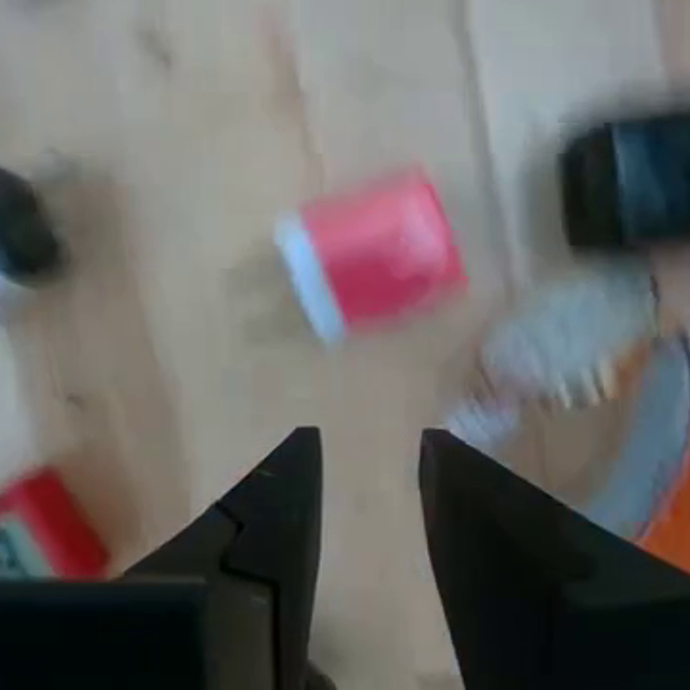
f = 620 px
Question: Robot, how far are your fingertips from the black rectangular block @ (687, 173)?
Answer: roughly 0.083 m

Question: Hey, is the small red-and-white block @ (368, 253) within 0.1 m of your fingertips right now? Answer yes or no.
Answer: Yes

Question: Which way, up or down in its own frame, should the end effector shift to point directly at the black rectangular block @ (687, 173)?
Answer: Up

